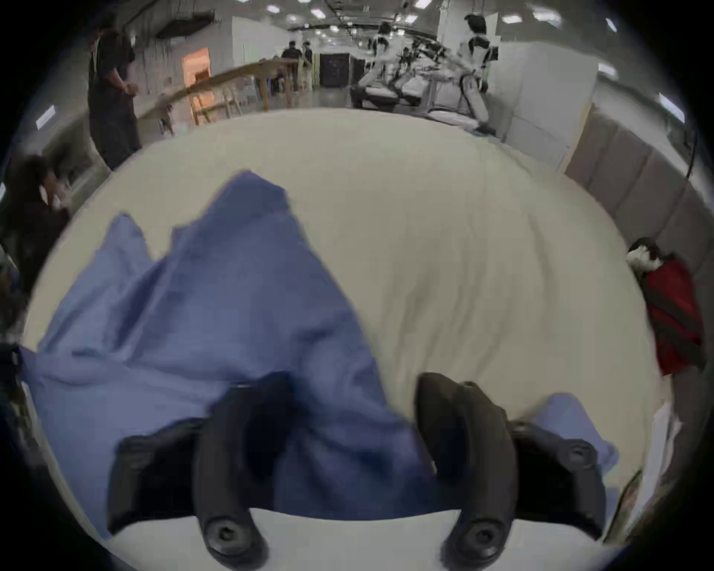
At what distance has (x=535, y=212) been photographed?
20.5 centimetres

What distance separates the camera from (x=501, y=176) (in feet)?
0.84

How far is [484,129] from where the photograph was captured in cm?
134.7

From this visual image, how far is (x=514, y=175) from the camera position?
27.4 centimetres

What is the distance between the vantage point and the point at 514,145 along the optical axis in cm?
172.1
